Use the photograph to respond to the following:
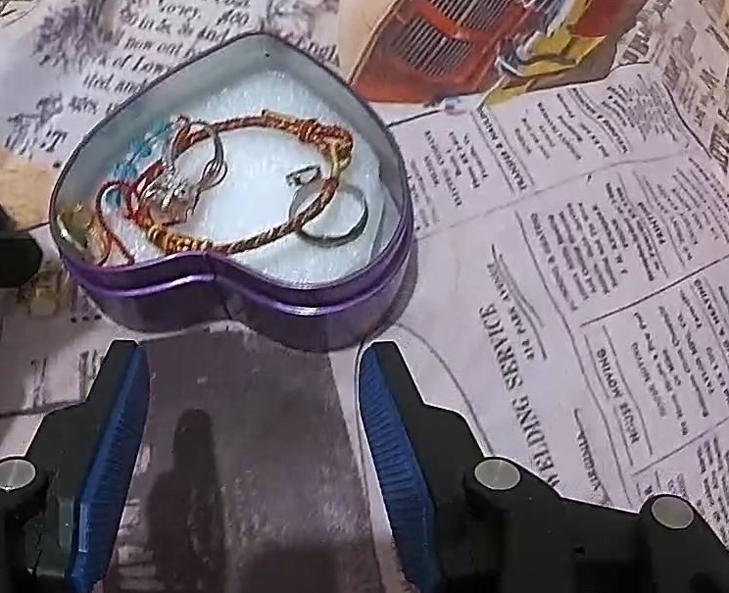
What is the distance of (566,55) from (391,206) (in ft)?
0.475

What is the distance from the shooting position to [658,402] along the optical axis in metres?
0.158

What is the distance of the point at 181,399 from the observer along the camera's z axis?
0.157m

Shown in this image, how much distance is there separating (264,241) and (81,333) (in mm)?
65

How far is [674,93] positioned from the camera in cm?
22.9

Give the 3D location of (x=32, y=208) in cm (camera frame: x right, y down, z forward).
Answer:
(-11.5, -2.9, 18.6)

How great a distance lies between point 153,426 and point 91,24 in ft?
0.529

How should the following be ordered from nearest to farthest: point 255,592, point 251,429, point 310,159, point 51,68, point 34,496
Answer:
1. point 34,496
2. point 255,592
3. point 251,429
4. point 310,159
5. point 51,68

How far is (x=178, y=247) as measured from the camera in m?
0.152

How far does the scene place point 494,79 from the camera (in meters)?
0.232

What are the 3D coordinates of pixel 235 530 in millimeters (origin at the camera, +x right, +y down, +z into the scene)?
(-29, 57, 136)

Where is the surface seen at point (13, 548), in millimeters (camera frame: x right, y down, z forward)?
(-42, 34, 63)

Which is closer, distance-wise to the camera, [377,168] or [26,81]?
[377,168]

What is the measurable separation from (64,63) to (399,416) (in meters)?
0.192

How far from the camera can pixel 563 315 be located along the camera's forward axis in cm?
17.2

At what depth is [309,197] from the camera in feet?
0.546

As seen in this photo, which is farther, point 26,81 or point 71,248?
point 26,81

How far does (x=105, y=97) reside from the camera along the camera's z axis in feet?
0.660

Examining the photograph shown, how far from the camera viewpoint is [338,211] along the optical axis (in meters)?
0.164

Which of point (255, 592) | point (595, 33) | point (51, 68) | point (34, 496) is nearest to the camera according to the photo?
point (34, 496)

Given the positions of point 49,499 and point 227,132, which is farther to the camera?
point 227,132

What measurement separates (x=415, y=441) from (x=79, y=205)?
12.2 centimetres

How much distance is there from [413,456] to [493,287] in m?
0.096
